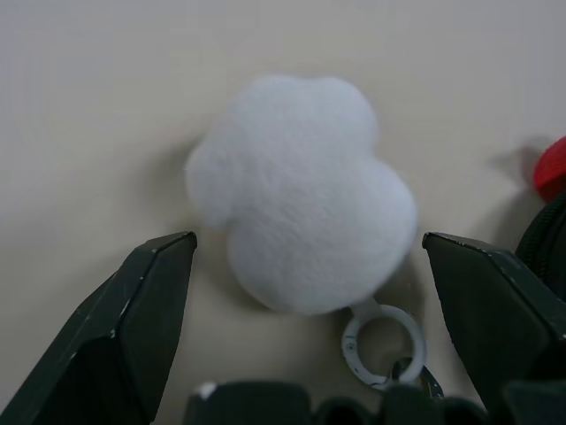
what depth is the white fluffy pom-pom at (301, 189) at
Answer: It's roughly 7.9 centimetres from the lens.
Camera-to-spot at (560, 226) range?
Answer: The spot at (560, 226) sits about 10.3 centimetres away.
What distance is the spot at (230, 193) from the camera at?
Answer: Close to 7.8 centimetres.
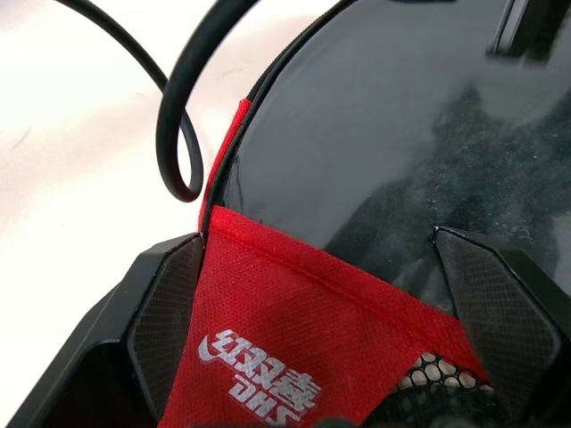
what depth is the spot at (466, 84) at
Answer: It's roughly 11.7 centimetres from the lens.
Camera-to-spot at (144, 287) range?
Answer: The spot at (144, 287) sits about 6.8 centimetres away.
What distance is the spot at (304, 270) from the camera at?
Answer: Close to 10.4 centimetres.
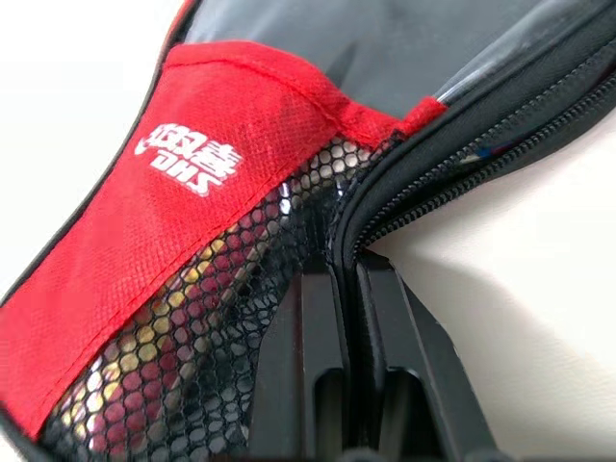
what depth is the zipper at (462, 154) at
Answer: It's roughly 8.3 centimetres from the lens.
Camera-to-spot at (91, 378) range?
Answer: The spot at (91, 378) sits about 8.9 centimetres away.
What distance is the spot at (331, 270) from the camera at?
Answer: Close to 7.9 centimetres.
